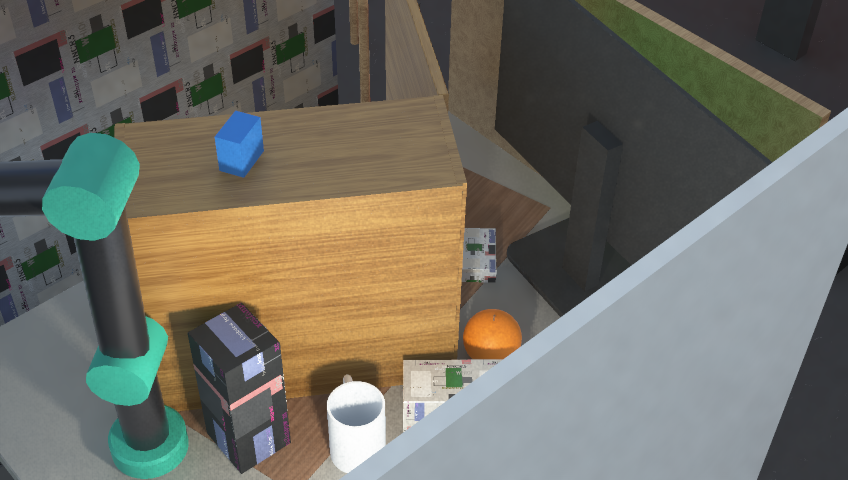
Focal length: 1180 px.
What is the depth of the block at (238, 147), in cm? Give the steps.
Actual size ≈ 7.0 cm
Edge pixels: (231, 173), (247, 114)
Size in pixels = √((247 − 231)² + (173 − 114)²) = 61 px
Depth = focal length × actual size ÷ size in pixels = 1180 × 7.0 ÷ 61 = 135.4 cm
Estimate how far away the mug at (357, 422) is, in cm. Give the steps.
Actual size ≈ 6.8 cm
Edge pixels: (328, 424), (384, 422)
Size in pixels = √((384 − 328)² + (424 − 422)²) = 56 px
Depth = focal length × actual size ÷ size in pixels = 1180 × 6.8 ÷ 56 = 143.3 cm
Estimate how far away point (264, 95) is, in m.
2.162
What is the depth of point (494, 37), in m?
1.950
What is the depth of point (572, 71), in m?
1.579
